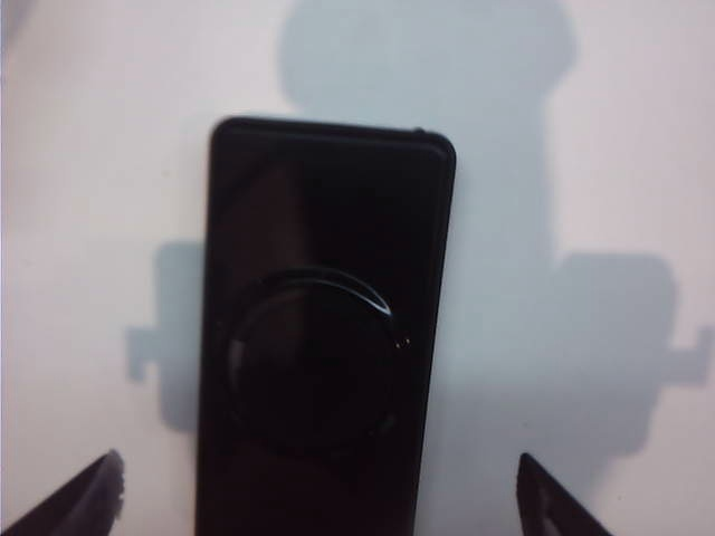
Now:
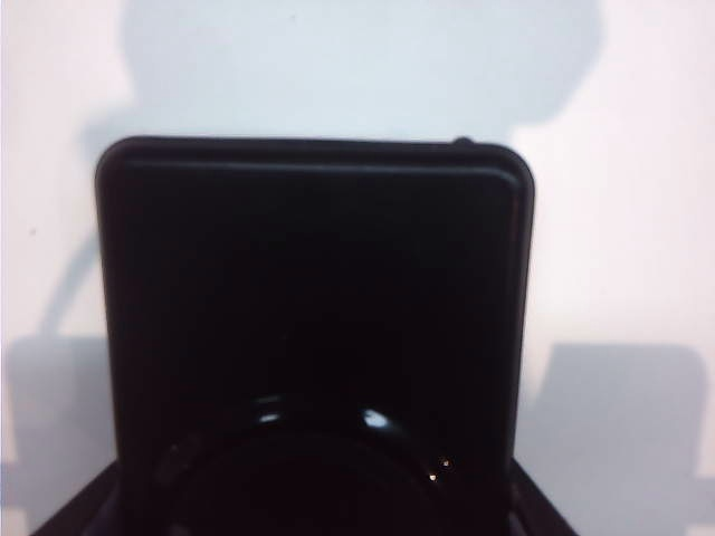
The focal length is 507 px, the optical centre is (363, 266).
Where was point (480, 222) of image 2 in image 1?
[425, 173]
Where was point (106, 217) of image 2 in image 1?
[218, 159]
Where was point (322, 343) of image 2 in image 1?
[333, 237]
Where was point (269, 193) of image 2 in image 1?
[309, 150]
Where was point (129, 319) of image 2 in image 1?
[225, 218]
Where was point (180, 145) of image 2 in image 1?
[261, 121]
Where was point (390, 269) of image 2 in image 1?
[373, 197]
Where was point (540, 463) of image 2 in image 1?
[465, 337]
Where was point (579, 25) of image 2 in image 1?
[494, 64]
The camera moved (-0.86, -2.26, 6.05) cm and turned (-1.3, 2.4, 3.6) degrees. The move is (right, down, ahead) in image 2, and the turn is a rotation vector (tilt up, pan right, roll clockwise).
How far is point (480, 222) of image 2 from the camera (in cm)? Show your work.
Match in image 1: (425, 173)
Lens distortion: small
Without the rotation = (425, 173) rotated by (1.3, -2.4, -3.6) degrees = (397, 158)
Disparity in x = 397 - 480 = -83 px
Pixels from centre = 397 - 363 = 34 px
Depth = (focal length * move right - pixels from centre * move ahead) / disparity = (507 * (-0.86) - 34 * 6.05) / (-83) = (-436.02 - 205.7) / (-83) = -641.72 / (-83) = 7.7 cm
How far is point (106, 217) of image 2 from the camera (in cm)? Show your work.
Match in image 1: (218, 159)
Lens distortion: small
Without the rotation = (218, 159) rotated by (1.3, -2.4, -3.6) degrees = (187, 156)
Disparity in x = 187 - 106 = 81 px
Pixels from centre = 187 - 363 = -176 px
Depth = (focal length * move right - pixels from centre * move ahead) / disparity = (507 * (-0.86) - (-176) * 6.05) / 81 = (-436.02 - (-1064.8)) / 81 = 628.78 / 81 = 7.8 cm
